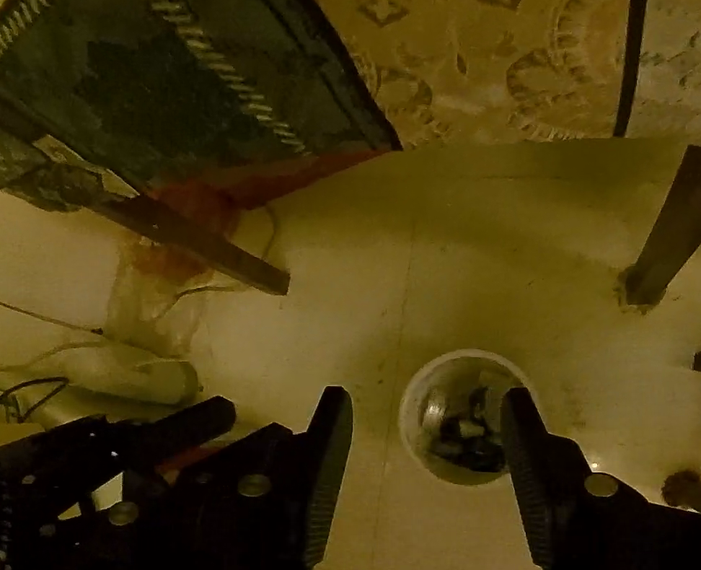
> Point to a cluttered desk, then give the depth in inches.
No cluttered desk in this image
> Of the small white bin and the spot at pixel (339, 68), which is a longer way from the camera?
The small white bin
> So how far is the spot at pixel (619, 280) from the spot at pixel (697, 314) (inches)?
5.9 inches
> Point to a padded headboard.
Can't see any padded headboard
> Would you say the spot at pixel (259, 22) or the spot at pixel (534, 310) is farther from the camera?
The spot at pixel (534, 310)
